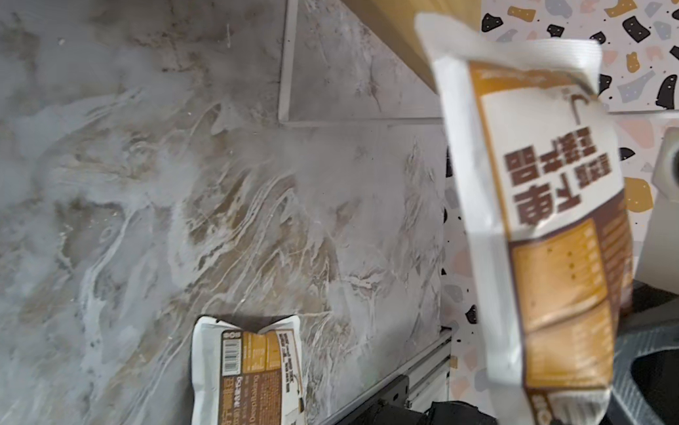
Along the viewing direction, how far away is point <68, 346>? I need it in cm. Just the number.
Answer:
25.2
Calculate the distance from point <223, 267> to point <104, 231>. I need it in cm. Just the number.
Answer:
8.7
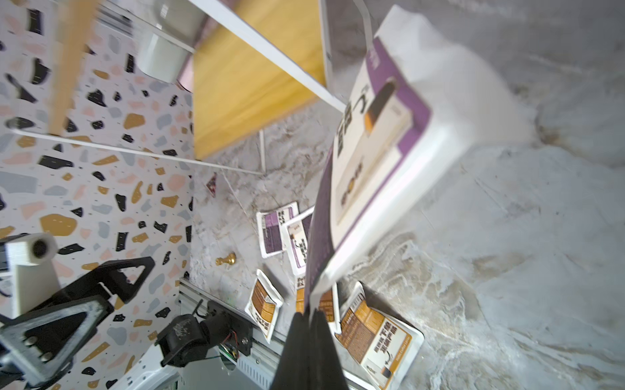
Along the viewing direction, how far away is point <463, 289>? I need it in cm. Just the number.
Answer:
27.9
Calculate the distance from point <442, 235> to point <559, 132>. I need it in cm. Just the number.
Answer:
15.2
